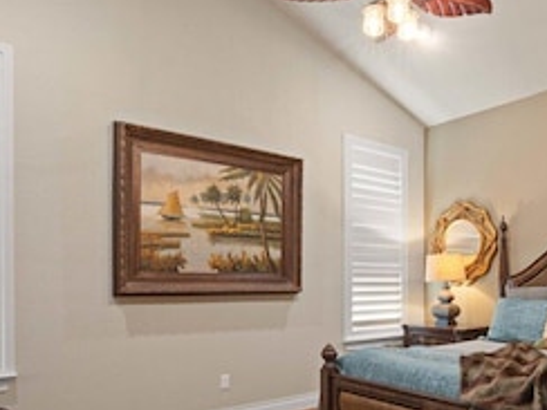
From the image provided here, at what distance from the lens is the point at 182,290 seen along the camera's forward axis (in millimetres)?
4082

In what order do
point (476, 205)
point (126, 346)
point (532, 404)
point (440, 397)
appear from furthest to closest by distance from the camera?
1. point (476, 205)
2. point (126, 346)
3. point (440, 397)
4. point (532, 404)

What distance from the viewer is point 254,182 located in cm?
448

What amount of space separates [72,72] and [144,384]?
2.12 metres

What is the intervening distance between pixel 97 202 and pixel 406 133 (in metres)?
3.09

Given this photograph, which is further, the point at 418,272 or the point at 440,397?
the point at 418,272

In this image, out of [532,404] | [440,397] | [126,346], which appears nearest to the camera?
[532,404]

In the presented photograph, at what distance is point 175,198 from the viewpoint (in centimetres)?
417

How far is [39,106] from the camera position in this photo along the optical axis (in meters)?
3.84

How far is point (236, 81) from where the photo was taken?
457cm

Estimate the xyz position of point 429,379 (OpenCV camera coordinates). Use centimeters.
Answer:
(82, 91, 262)

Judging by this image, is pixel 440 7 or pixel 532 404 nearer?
pixel 532 404

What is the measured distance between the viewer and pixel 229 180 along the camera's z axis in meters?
4.38

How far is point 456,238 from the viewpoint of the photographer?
5.17 meters

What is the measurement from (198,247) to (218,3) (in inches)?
74.1

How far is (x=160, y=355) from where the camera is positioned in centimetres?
400

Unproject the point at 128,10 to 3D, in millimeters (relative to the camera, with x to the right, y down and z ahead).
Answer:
(-909, -1280, 4210)

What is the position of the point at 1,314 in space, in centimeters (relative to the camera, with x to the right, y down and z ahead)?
(-156, 69, 354)

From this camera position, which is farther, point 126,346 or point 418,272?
point 418,272

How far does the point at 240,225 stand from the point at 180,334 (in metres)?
0.95

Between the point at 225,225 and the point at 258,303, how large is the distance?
2.27ft

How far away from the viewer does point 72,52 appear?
399 centimetres

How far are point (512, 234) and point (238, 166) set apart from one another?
248 cm
